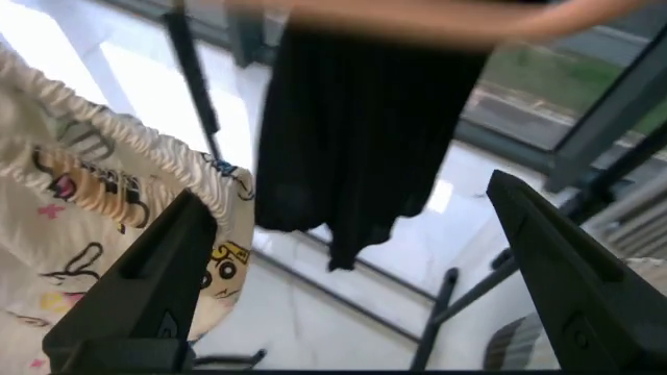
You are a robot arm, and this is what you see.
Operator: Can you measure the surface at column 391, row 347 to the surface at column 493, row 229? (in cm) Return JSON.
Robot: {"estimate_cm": 57.7}
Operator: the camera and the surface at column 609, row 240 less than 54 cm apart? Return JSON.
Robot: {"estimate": false}
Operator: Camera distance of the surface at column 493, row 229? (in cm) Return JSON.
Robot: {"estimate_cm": 123.8}
